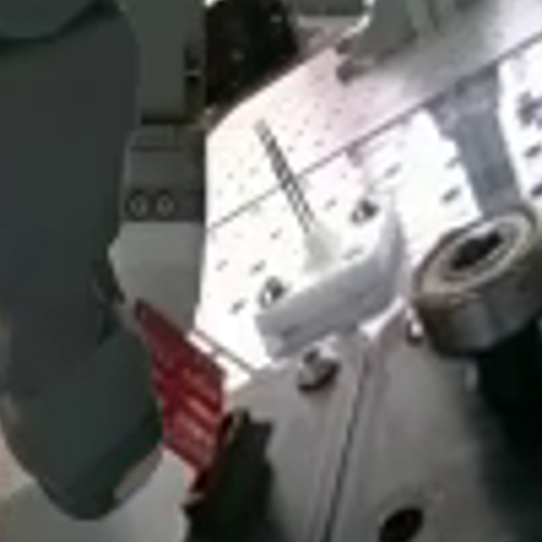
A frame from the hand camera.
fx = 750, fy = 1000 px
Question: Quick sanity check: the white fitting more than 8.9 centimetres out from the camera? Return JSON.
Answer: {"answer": true}

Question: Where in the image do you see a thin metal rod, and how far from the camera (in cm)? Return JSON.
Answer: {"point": [284, 176], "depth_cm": 22.7}

